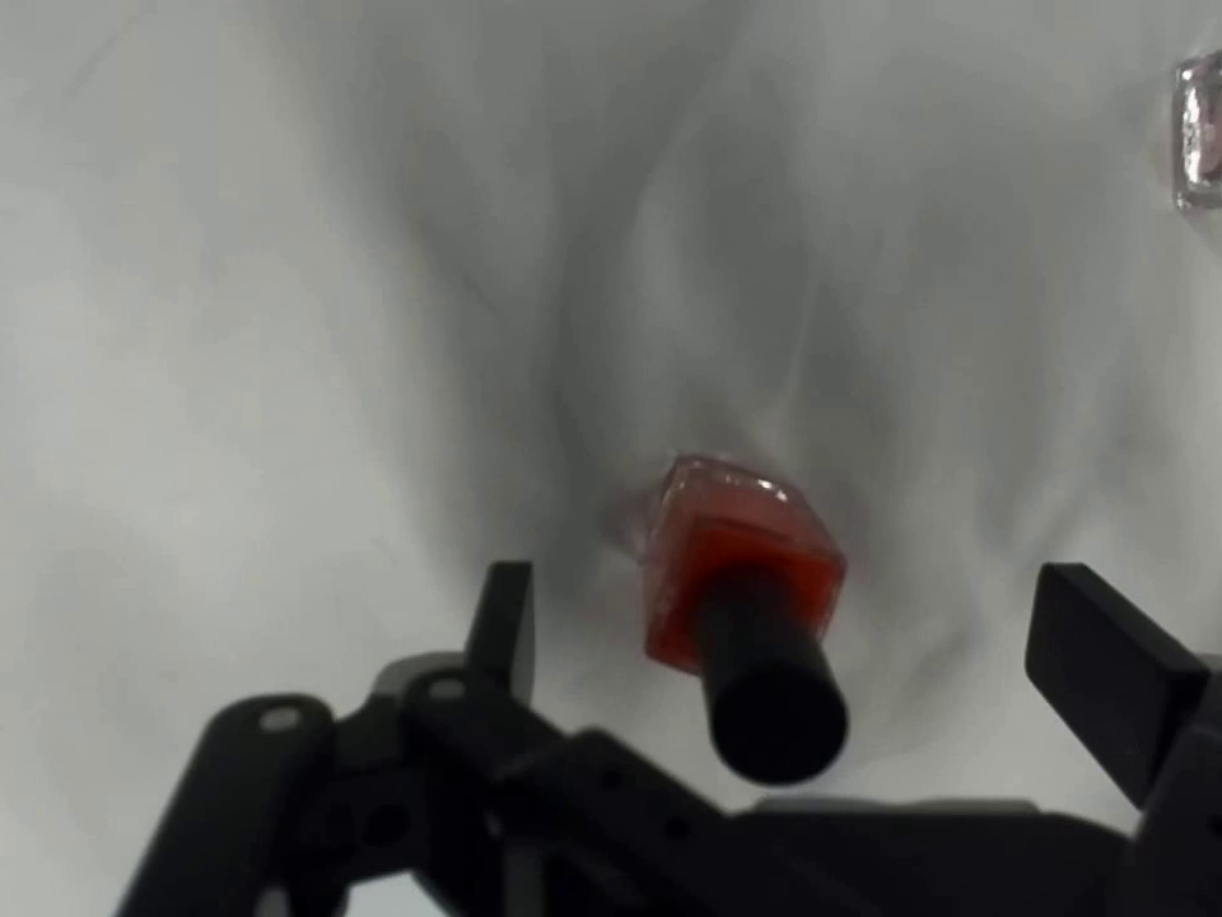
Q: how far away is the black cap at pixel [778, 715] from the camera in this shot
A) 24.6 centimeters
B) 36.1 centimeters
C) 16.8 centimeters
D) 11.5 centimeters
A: D)
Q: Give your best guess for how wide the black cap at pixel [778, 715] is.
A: 1.6 centimeters
